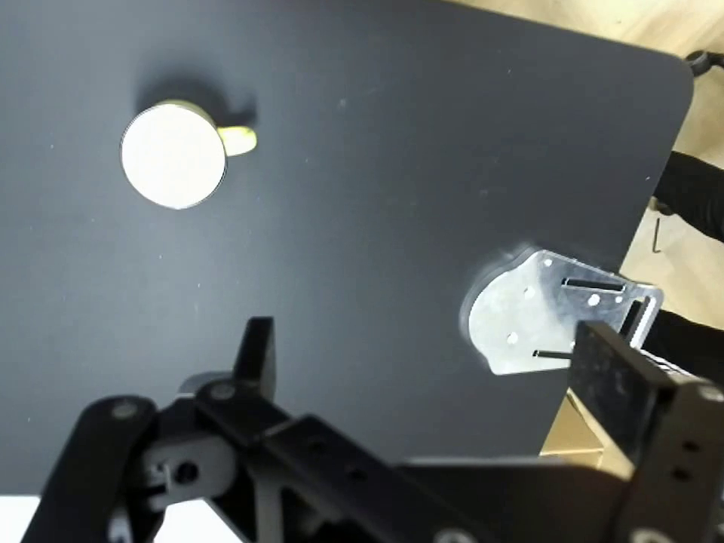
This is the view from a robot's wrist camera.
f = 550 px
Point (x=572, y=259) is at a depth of 77 centimetres.
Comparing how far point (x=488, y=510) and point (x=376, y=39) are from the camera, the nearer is point (x=488, y=510).
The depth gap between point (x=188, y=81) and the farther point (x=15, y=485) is 15 centimetres.
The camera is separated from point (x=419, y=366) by 79 centimetres.
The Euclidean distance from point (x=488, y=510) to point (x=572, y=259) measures 74 centimetres.
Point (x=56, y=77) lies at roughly 52 centimetres from the camera.
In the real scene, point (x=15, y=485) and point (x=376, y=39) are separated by 72 centimetres, point to point.
